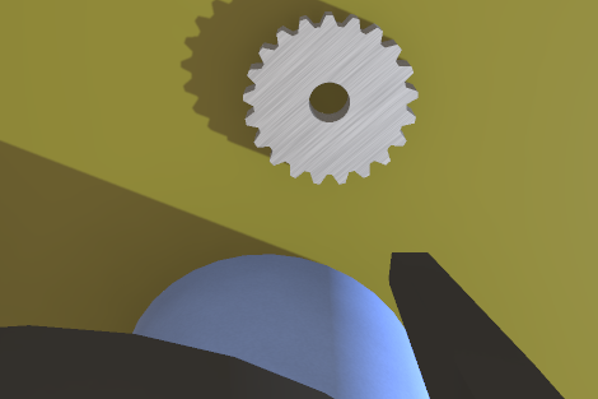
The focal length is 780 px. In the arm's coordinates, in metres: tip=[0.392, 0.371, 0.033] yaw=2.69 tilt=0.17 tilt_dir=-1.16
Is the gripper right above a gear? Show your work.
Gear: at (345, 128)
Spot straight below the gripper: (197, 134)
Offset right in the picture ≈ 0.037 m
Offset up in the picture ≈ 0.006 m
Picture right, in the arm's axes = (cos(yaw), sin(yaw)) = (cos(2.69), sin(2.69)) = (-0.900, 0.436)
Picture up, in the arm's axes = (-sin(yaw), cos(yaw)) = (-0.436, -0.900)
Move = offset right · picture right + offset up · picture up = 0.037 · (-0.900, 0.436) + 0.006 · (-0.436, -0.900) = (-0.036, 0.011) m
Target = tip + move = (0.392, 0.371) + (-0.036, 0.011) = (0.356, 0.382) m
Length of the move = √((-0.036)² + 0.011²) = 0.038 m
Lined up (within 0.02 m)? 0.038 ≥ 0.02, so no
